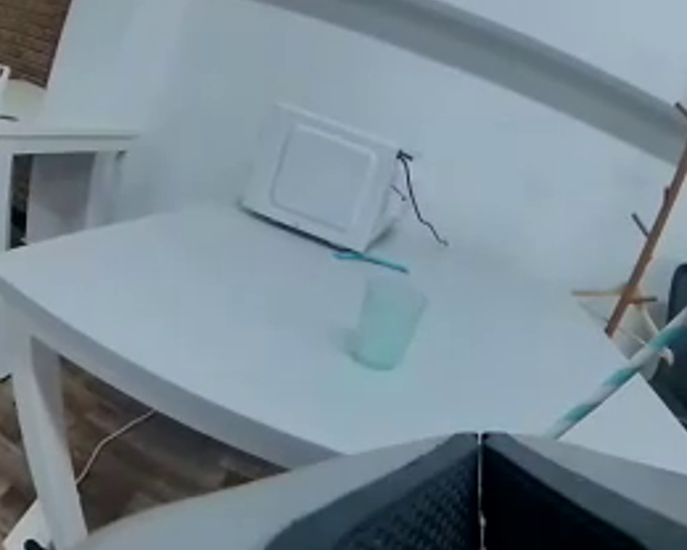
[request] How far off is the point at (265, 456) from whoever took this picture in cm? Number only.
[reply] 39.3
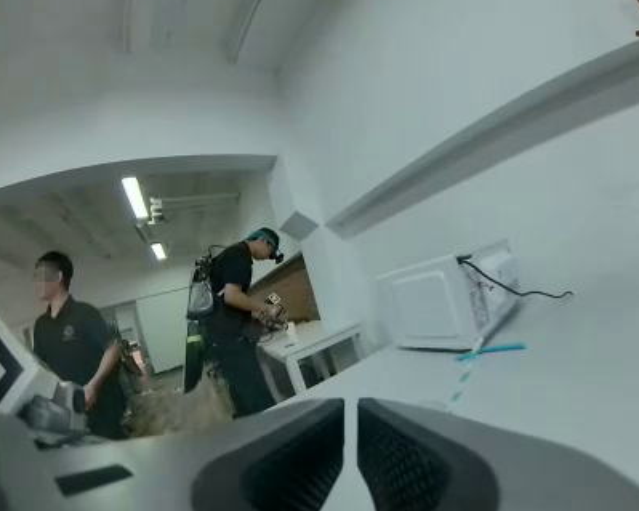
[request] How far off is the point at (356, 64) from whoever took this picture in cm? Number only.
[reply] 123.5
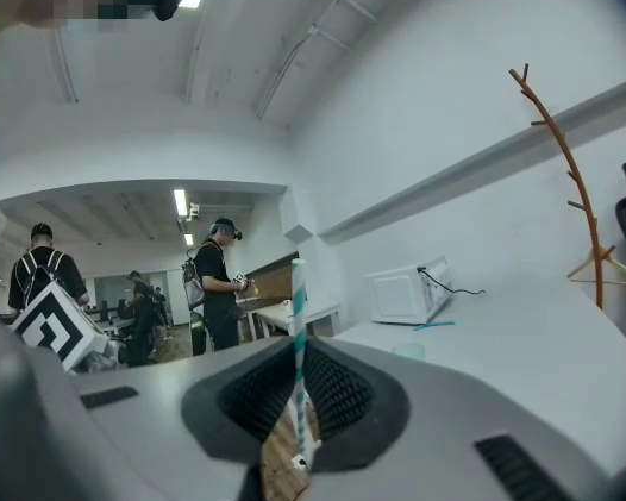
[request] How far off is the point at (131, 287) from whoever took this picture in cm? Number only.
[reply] 251.1
